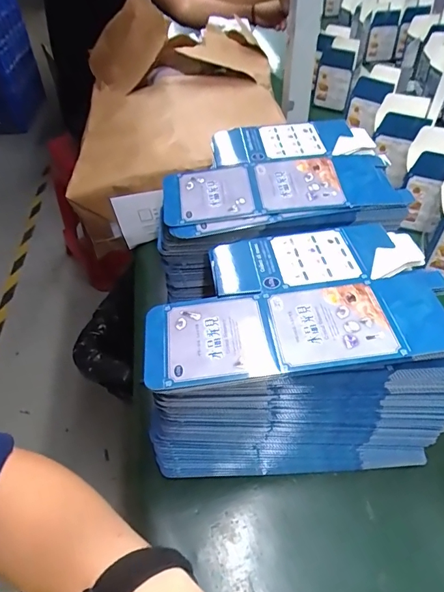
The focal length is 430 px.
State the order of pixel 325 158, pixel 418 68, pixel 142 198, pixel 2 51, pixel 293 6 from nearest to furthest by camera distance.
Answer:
pixel 325 158 → pixel 142 198 → pixel 293 6 → pixel 418 68 → pixel 2 51

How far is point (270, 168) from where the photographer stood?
44.9 cm

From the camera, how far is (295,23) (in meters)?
0.643

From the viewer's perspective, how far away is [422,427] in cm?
36.1

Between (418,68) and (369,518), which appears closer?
(369,518)

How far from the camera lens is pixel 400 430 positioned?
1.199ft

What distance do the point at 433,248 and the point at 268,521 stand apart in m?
0.379

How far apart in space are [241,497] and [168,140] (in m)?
0.469

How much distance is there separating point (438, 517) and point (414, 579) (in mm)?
54

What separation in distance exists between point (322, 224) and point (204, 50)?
516 millimetres

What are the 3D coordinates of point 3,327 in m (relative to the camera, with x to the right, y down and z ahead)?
(-0.721, 0.104, 1.409)

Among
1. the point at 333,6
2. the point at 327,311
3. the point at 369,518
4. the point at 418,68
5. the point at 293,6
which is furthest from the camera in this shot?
the point at 333,6

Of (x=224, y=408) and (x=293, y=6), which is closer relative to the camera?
(x=224, y=408)

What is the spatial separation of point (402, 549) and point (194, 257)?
0.323 m

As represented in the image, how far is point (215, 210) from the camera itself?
0.424 meters

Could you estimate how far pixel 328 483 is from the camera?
38.5 centimetres

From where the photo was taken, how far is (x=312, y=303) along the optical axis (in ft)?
1.103

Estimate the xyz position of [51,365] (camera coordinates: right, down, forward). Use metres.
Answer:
(-0.538, 0.218, 1.345)

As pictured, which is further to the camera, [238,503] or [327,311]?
[238,503]

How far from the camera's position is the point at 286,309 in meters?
0.334

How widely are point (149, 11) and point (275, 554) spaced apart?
80.9 centimetres

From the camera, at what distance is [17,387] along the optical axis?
4.295 ft

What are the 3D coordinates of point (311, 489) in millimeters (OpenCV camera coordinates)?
(80, 173, 382)
